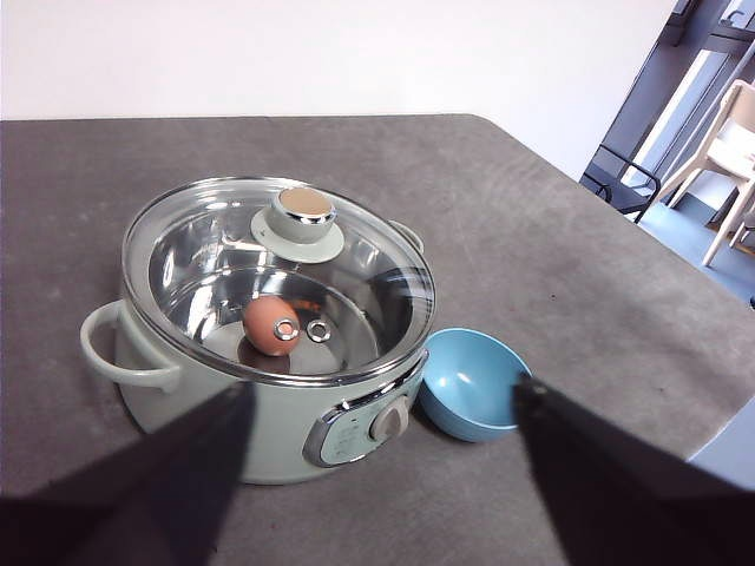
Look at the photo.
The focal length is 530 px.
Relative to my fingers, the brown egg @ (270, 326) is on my left.
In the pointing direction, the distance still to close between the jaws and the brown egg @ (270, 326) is 29.8cm.
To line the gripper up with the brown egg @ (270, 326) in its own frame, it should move 9.8cm to the left and 12.1cm down.
